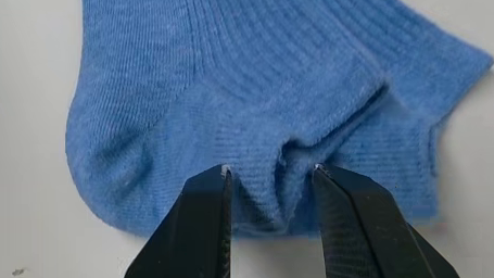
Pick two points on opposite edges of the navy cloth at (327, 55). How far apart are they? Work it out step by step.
True size ≈ 12.8 cm
Edges: (81, 55), (488, 55)
Size in the image = 488 - 81 = 407 px
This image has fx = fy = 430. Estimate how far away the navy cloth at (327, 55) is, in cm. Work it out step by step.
Distance from the camera = focal length × true size / size in the image = 430 × 12.8 / 407 = 13.5 cm
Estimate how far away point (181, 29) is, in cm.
14.1
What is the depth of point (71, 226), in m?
0.14
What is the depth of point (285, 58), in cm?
12.5
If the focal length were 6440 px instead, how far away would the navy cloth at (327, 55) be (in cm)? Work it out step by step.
Distance from the camera = focal length × true size / size in the image = 6440 × 12.8 / 407 = 202.5 cm
